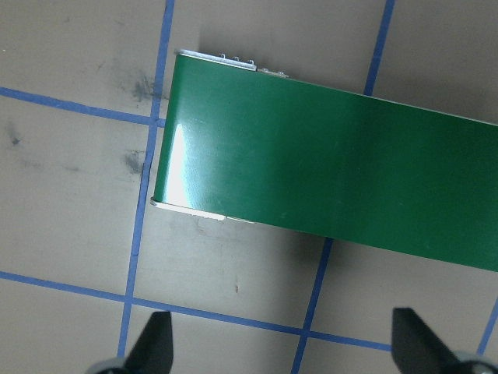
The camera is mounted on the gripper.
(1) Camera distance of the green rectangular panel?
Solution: 36.8 centimetres
